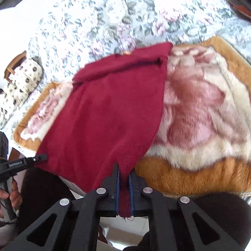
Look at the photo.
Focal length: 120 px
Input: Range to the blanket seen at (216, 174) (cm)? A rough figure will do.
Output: Roughly 12 cm
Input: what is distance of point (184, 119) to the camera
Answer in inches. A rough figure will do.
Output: Roughly 6 in
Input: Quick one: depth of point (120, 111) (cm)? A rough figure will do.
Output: Roughly 23 cm
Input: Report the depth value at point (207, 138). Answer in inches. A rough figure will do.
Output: Roughly 5 in
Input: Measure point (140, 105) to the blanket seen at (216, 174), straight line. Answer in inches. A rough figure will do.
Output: Roughly 7 in
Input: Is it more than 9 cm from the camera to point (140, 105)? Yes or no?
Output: Yes
